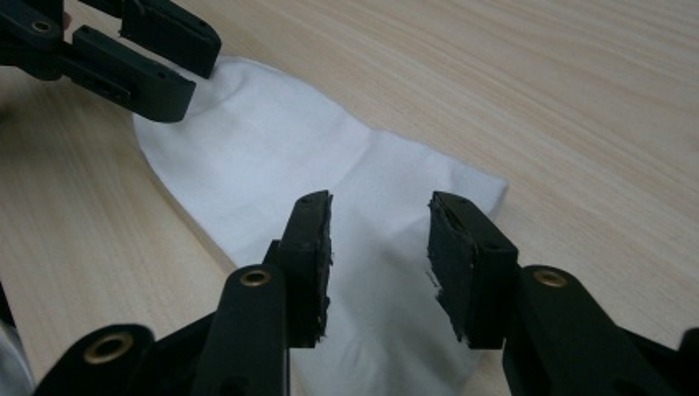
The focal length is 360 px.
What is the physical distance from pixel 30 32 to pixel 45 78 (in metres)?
0.017

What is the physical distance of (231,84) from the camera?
7.05 inches

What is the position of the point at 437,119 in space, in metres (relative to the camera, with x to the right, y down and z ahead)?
(0.040, -0.035, 0.162)

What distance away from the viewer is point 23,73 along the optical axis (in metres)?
0.222

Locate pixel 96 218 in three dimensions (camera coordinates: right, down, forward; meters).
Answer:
(-0.114, 0.009, 0.161)

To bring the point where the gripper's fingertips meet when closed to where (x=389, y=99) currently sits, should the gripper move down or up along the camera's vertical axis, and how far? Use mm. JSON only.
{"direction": "up", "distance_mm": 53}

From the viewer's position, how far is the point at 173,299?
0.451ft

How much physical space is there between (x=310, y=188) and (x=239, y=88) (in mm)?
71

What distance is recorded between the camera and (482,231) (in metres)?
0.073

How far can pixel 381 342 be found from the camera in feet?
0.369

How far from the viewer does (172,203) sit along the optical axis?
0.159 meters

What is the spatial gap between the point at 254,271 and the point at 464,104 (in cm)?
13.2

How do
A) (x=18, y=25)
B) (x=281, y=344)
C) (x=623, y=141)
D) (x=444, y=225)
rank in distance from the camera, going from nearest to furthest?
(x=281, y=344)
(x=444, y=225)
(x=18, y=25)
(x=623, y=141)

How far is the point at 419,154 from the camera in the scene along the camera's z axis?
5.33 inches

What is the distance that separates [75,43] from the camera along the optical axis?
0.406 feet

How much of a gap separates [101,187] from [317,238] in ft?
0.488

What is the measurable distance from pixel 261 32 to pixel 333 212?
13.7 cm

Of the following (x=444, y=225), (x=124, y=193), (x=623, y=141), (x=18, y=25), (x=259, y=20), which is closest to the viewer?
(x=444, y=225)

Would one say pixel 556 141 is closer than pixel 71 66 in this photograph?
No

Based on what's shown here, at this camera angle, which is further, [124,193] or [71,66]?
[124,193]

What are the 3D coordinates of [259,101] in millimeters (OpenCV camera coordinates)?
(-43, -46, 172)

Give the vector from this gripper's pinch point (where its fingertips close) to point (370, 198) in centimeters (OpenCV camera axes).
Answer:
(-0.1, -0.6, 1.7)

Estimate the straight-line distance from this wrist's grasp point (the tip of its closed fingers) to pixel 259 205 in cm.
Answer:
5.8

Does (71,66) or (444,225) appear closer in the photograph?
(444,225)

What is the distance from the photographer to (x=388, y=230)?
11.6cm

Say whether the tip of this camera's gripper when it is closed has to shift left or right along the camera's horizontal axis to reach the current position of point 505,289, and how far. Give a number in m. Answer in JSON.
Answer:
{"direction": "right", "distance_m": 0.021}

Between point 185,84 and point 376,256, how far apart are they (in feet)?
0.328
